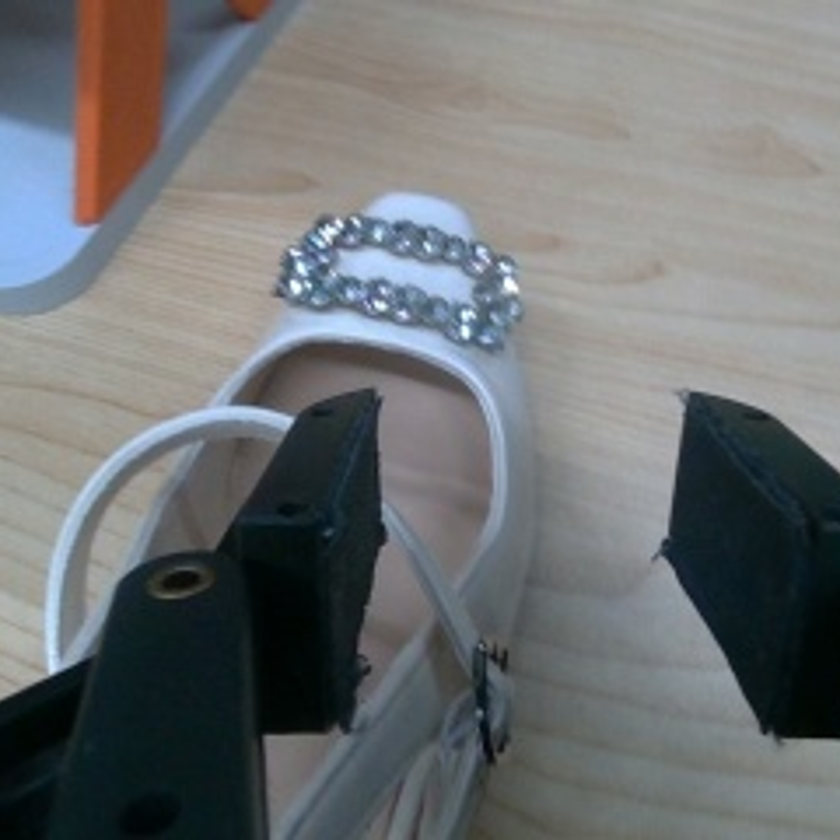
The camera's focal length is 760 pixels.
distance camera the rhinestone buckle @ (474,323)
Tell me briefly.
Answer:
The range from the camera to the rhinestone buckle @ (474,323) is 17.2 centimetres.
